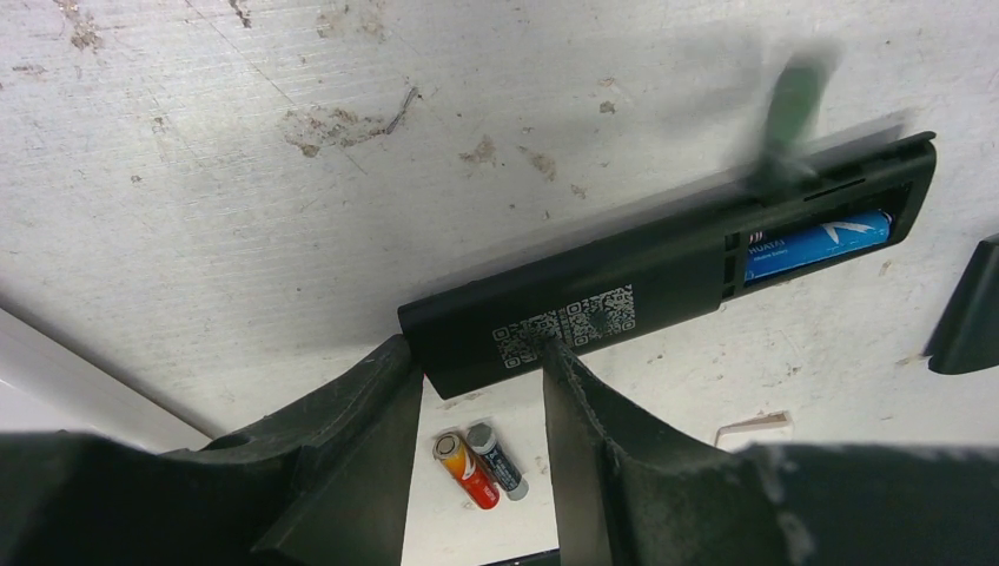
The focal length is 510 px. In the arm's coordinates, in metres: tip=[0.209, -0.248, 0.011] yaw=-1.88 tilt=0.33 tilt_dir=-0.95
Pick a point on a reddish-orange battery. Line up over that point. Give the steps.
Reddish-orange battery: pixel (452, 453)
Going straight down, the gripper lands at: (479, 347)
Offset right in the image ≈ -0.010 m
Offset up in the image ≈ -0.054 m
Image right, in the arm's axes = (cos(yaw), sin(yaw)) = (cos(-1.88), sin(-1.88)) = (-0.304, -0.953)
Image up, in the arm's axes = (-sin(yaw), cos(yaw)) = (0.953, -0.304)
Move = offset right × image right + offset up × image up = -0.010 × (-0.304, -0.953) + (-0.054) × (0.953, -0.304) = (-0.048, 0.026) m
New position = tip + move = (0.209, -0.248) + (-0.048, 0.026) = (0.161, -0.222) m
Distance to move = √((-0.048)² + 0.026²) = 0.055 m
Lined up before moving (within 0.02 m)? 0.055 ≥ 0.02, so no
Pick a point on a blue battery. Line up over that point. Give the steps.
Blue battery: pixel (827, 241)
Going straight down, the gripper lands at: (479, 347)
Offset right in the image ≈ 0.100 m
Offset up in the image ≈ 0.028 m
Image right, in the arm's axes = (cos(yaw), sin(yaw)) = (cos(-1.88), sin(-1.88)) = (-0.304, -0.953)
Image up, in the arm's axes = (-sin(yaw), cos(yaw)) = (0.953, -0.304)
Move = offset right × image right + offset up × image up = 0.100 × (-0.304, -0.953) + 0.028 × (0.953, -0.304) = (-0.004, -0.104) m
New position = tip + move = (0.209, -0.248) + (-0.004, -0.104) = (0.205, -0.352) m
Distance to move = √((-0.004)² + (-0.104)²) = 0.104 m
Lined up before moving (within 0.02 m)? 0.104 ≥ 0.02, so no
